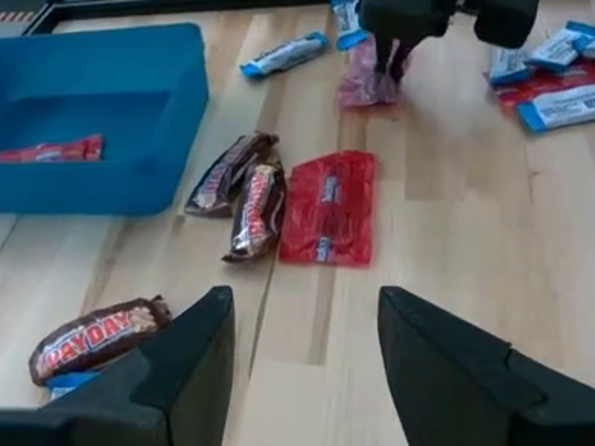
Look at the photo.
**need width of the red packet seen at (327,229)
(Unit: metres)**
Best guess: 0.062 m.

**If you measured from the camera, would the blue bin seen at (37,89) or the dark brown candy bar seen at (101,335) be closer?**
The dark brown candy bar is the nearer one.

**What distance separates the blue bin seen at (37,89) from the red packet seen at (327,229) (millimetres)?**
approx 375 mm

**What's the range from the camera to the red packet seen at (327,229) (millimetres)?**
Roughly 349 mm from the viewpoint.

